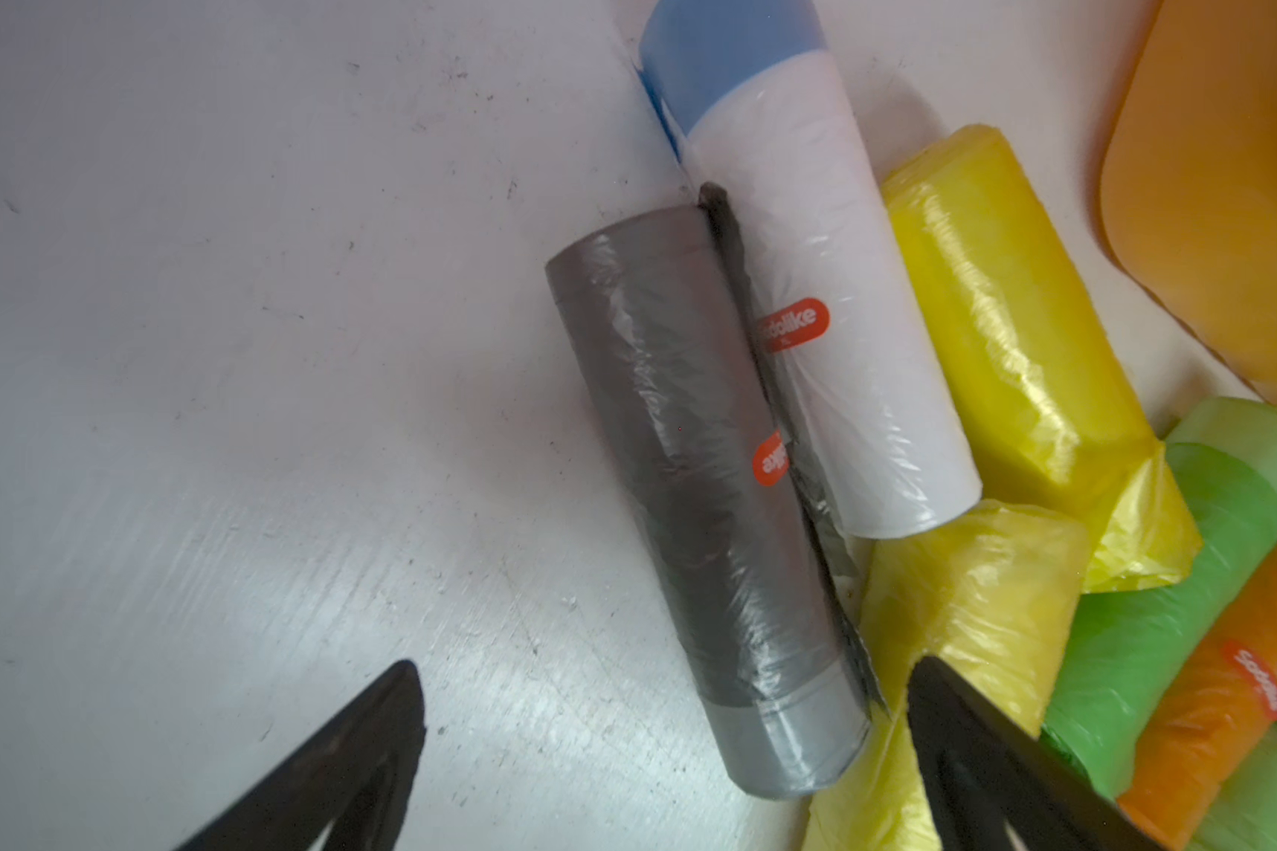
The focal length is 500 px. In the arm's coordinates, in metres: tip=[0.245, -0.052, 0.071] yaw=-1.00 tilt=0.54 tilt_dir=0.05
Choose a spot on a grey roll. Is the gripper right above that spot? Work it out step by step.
Grey roll: at (635, 281)
Where the gripper would land: (603, 581)
Gap right in the picture ≈ 0.002 m
Gap up in the picture ≈ 0.079 m
Picture right, in the arm's axes = (cos(yaw), sin(yaw)) = (cos(-1.00), sin(-1.00)) = (0.540, -0.841)
Picture up, in the arm's axes = (-sin(yaw), cos(yaw)) = (0.841, 0.540)
Move = gap right × picture right + gap up × picture up = 0.002 × (0.540, -0.841) + 0.079 × (0.841, 0.540) = (0.068, 0.041) m
New position = tip + move = (0.245, -0.052) + (0.068, 0.041) = (0.313, -0.011) m
Length of the move = √(0.068² + 0.041²) = 0.079 m
Lined up (within 0.02 m)? 0.079 ≥ 0.02, so no
